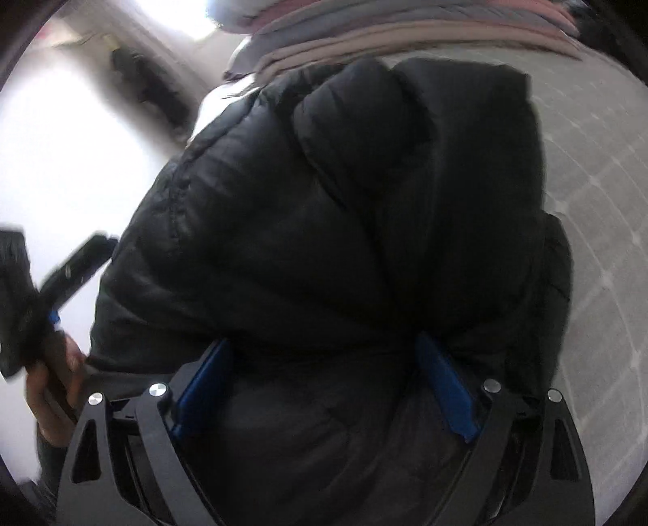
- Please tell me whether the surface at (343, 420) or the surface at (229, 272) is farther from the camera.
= surface at (229, 272)
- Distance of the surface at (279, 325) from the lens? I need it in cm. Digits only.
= 10.5
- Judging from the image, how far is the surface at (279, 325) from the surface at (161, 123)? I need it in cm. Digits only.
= 234.2
